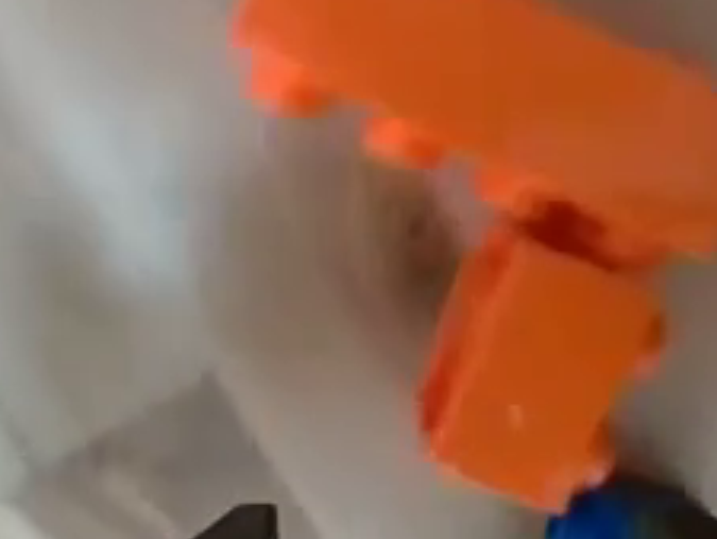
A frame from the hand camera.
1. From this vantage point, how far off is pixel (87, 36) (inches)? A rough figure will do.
6 inches
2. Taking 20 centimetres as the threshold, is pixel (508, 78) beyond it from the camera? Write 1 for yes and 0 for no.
0
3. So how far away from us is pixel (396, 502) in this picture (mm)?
165 millimetres
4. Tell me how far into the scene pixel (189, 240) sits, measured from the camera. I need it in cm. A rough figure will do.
16 centimetres
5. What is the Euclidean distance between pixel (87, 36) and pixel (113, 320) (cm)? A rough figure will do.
4 centimetres
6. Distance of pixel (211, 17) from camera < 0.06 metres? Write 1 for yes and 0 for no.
0
